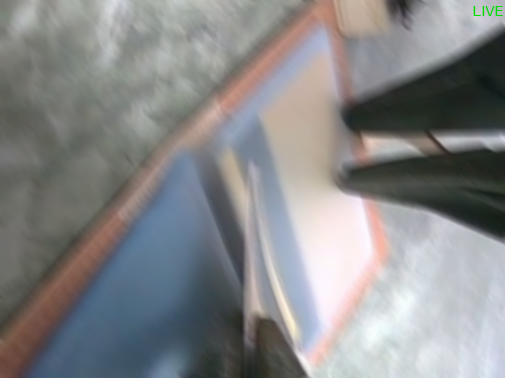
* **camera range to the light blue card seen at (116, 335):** 6 inches
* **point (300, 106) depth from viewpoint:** 8 inches
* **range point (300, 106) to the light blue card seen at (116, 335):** 3 inches
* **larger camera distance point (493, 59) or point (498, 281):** point (498, 281)
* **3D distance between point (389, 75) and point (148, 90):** 5 inches
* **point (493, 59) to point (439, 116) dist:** 1 inch
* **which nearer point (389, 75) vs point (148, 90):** point (148, 90)
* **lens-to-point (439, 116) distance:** 8 inches
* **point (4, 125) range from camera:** 5 inches
